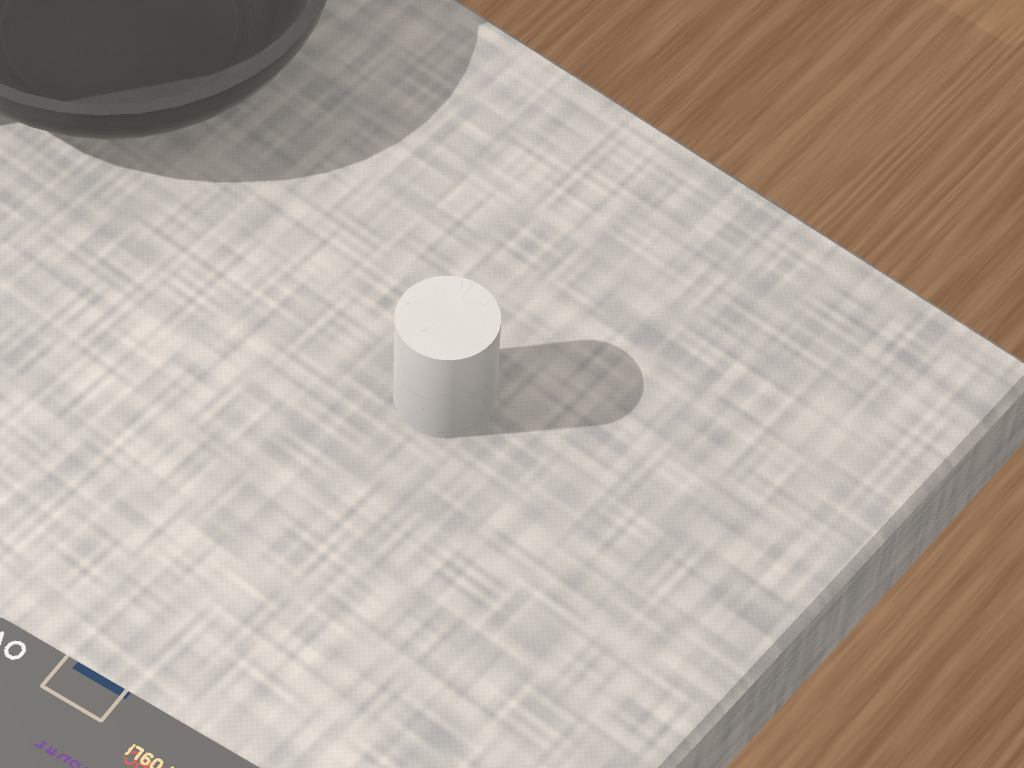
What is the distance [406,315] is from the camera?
679 millimetres

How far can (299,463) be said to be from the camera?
0.69 meters

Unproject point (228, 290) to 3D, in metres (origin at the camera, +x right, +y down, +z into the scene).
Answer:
(-0.060, -0.020, 0.715)

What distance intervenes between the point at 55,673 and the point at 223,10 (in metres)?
0.17

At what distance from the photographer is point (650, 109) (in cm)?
191.3

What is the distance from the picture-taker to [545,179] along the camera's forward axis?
0.74 m

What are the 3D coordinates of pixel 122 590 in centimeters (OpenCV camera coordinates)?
(-7.7, 4.1, 66.9)

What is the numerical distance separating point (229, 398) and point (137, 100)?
8.1 centimetres

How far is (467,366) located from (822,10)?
1.32 m

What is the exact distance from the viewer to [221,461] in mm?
688

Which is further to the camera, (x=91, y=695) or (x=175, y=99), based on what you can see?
(x=175, y=99)

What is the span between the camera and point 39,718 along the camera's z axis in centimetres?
65.0

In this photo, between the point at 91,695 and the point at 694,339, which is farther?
the point at 694,339

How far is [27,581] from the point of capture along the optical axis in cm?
66.9

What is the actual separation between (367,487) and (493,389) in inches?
1.29

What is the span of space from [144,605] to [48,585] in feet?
0.07

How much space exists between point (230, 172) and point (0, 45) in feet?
0.20

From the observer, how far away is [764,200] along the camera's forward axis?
0.73 m

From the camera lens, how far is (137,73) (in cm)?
74.5

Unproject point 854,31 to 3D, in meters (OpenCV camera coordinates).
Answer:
(0.198, -0.204, 1.955)

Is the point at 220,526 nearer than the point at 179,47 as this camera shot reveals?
Yes
